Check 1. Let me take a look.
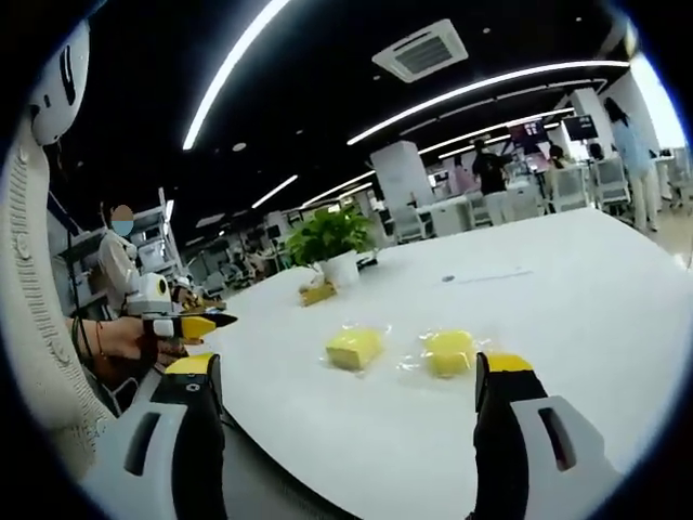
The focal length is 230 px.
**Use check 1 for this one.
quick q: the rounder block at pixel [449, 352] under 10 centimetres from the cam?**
No.

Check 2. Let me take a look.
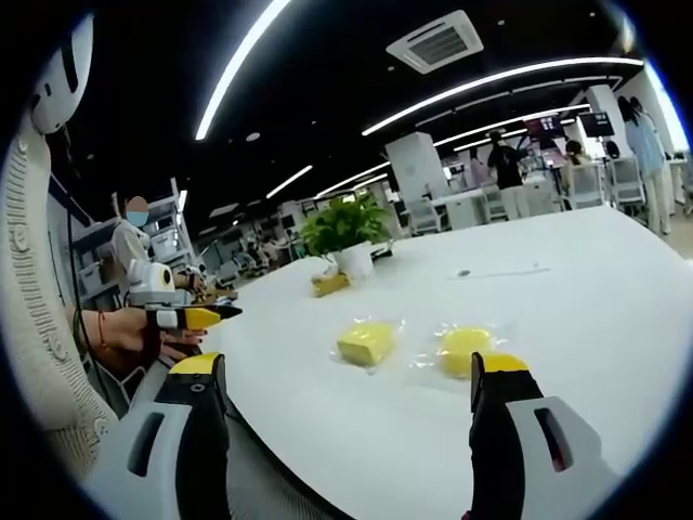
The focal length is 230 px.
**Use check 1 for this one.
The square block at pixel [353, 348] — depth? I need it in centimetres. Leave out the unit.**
38.3

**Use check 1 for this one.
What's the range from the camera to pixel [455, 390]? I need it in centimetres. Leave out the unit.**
24.3

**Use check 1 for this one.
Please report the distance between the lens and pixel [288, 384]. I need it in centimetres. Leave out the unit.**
38.6

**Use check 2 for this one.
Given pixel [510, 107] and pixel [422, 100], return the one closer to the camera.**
pixel [422, 100]

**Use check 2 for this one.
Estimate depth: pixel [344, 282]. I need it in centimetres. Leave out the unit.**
84.5

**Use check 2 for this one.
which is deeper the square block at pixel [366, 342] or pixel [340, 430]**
square block at pixel [366, 342]

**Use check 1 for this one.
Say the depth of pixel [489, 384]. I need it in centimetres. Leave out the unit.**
6.7

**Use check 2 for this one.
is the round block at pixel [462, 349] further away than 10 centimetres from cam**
Yes.

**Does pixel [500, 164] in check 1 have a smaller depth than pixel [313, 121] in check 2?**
Yes.

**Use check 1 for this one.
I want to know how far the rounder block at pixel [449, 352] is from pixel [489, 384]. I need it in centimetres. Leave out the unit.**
24.1

